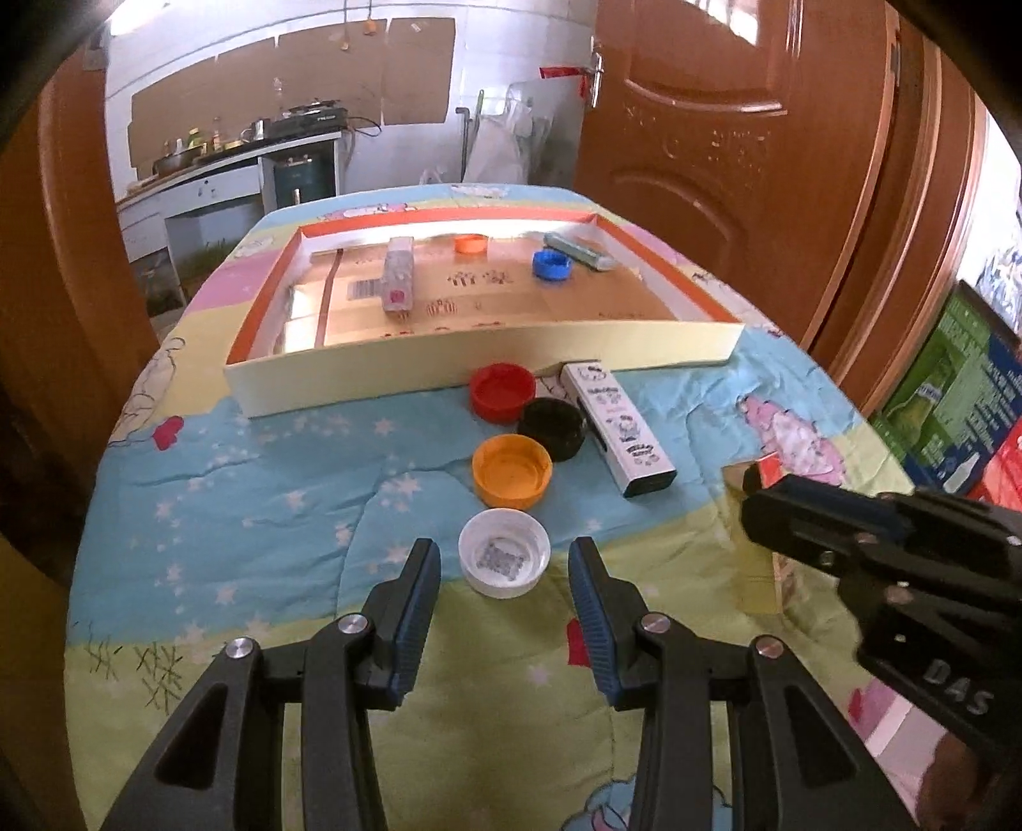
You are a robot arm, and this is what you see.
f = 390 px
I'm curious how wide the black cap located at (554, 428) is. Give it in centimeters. approximately 3.0 cm
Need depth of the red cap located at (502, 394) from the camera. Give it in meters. approximately 0.182 m
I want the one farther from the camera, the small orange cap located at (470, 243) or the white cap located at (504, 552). the small orange cap
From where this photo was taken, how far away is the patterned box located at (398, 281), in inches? approximately 8.7 in
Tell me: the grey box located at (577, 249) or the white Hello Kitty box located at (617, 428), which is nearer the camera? the white Hello Kitty box
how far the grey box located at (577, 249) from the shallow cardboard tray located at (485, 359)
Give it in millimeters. approximately 194 mm
